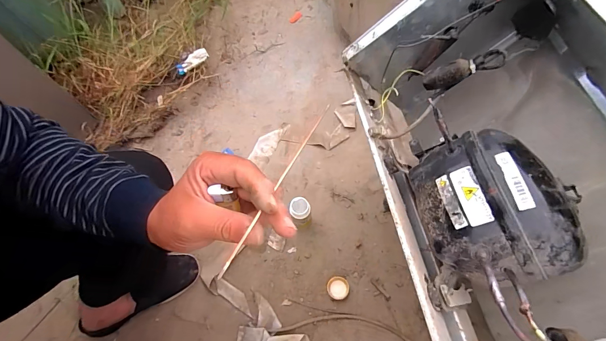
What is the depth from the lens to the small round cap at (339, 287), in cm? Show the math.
Edge pixels: (338, 276), (338, 300)
Actual span across the view: about 5.7 cm
Span in pixels = 300 - 276 = 24 px
Focal length: about 320 px
Depth = focal length * actual span / span in pixels = 320 * 5.7 / 24 = 76.0 cm
